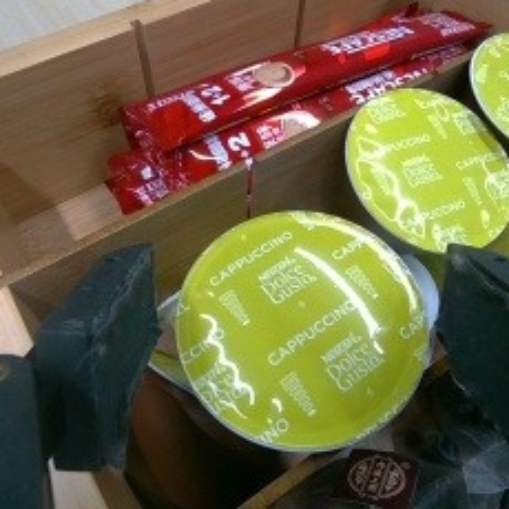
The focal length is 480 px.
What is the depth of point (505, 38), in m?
0.16
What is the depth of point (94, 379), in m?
0.07
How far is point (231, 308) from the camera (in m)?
0.10
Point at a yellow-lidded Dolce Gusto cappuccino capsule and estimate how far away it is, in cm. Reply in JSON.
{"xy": [299, 324], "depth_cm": 9.9}
